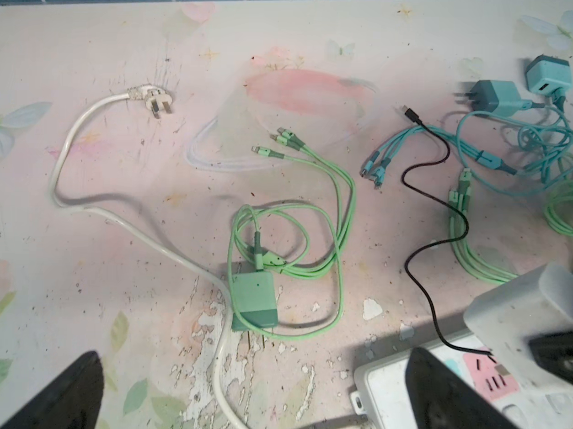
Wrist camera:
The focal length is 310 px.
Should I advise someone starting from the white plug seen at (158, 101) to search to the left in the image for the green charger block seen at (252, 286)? no
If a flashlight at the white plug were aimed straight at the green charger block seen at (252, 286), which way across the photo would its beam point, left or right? right
